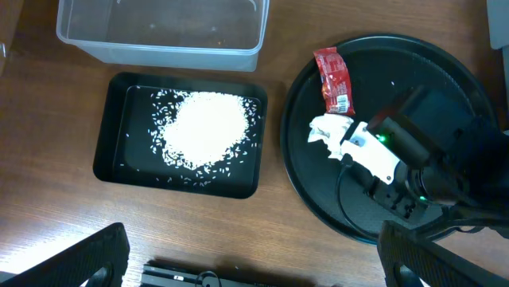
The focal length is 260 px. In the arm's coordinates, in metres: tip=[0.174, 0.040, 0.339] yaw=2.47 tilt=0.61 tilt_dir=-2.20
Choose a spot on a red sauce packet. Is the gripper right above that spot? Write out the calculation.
Red sauce packet: pixel (336, 88)
Spot straight below the gripper: (260, 195)
Offset right in the image ≈ 0.126 m
Offset up in the image ≈ 0.177 m
Image right, in the arm's axes = (cos(yaw), sin(yaw)) = (cos(2.47), sin(2.47)) = (-0.783, 0.622)
Image up, in the arm's axes = (-sin(yaw), cos(yaw)) = (-0.622, -0.783)
Move = offset right × image right + offset up × image up = 0.126 × (-0.783, 0.622) + 0.177 × (-0.622, -0.783) = (-0.209, -0.060) m
Goal = tip + move = (0.174, 0.040) + (-0.209, -0.060) = (-0.035, -0.020) m
Distance to move = √((-0.209)² + (-0.060)²) = 0.217 m
Lined up (within 0.02 m)? 0.217 ≥ 0.02, so no
